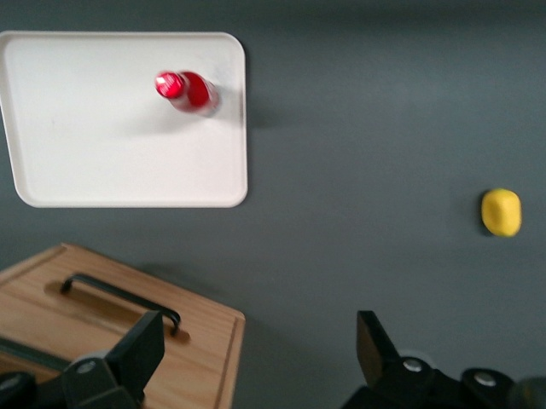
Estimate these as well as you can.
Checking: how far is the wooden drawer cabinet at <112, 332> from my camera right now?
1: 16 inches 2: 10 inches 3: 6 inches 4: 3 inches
1: 16 inches

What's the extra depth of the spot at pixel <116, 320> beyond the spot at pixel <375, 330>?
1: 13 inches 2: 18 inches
1: 13 inches

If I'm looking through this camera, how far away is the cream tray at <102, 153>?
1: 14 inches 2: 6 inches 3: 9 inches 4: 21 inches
4: 21 inches

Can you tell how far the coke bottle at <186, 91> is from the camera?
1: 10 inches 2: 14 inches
2: 14 inches

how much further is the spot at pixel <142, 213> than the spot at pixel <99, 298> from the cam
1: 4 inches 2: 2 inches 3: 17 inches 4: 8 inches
1: 4 inches

